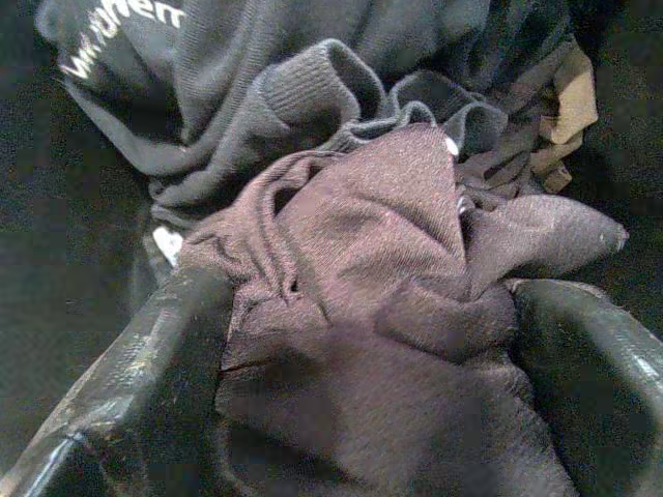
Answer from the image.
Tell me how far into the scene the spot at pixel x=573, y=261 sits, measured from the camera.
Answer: 3.9 in
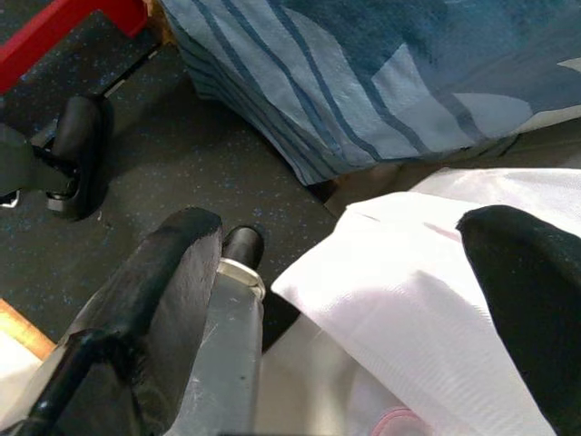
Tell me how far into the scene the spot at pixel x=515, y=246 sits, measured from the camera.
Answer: 3.1 in
